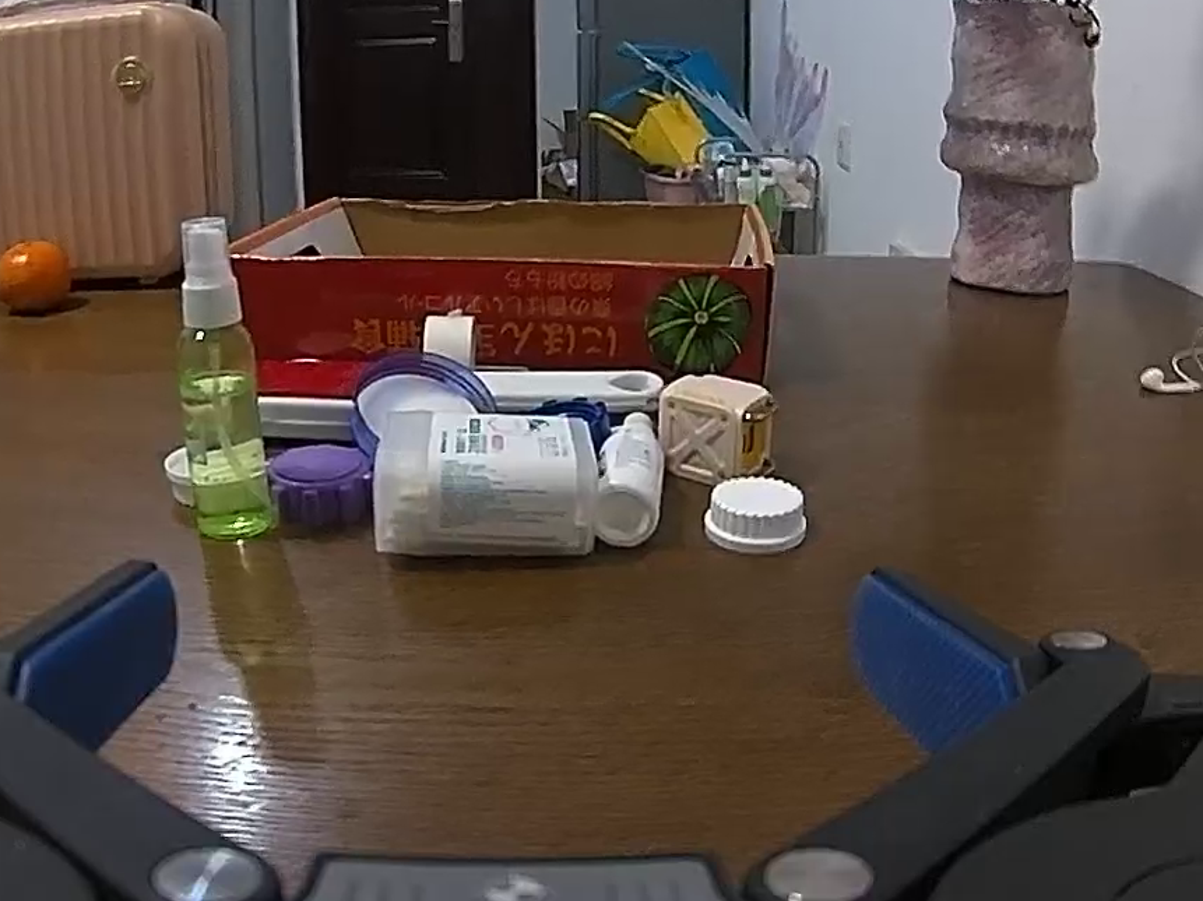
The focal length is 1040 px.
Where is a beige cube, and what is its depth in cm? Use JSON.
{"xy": [720, 425], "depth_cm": 44.9}
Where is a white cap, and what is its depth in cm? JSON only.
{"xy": [757, 516], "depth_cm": 39.3}
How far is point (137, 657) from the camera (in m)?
0.124
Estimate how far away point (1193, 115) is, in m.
0.799
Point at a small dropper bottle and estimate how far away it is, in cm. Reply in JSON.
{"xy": [632, 481], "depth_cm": 40.1}
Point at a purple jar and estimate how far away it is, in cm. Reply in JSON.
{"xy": [322, 488], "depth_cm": 42.3}
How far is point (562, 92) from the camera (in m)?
4.993
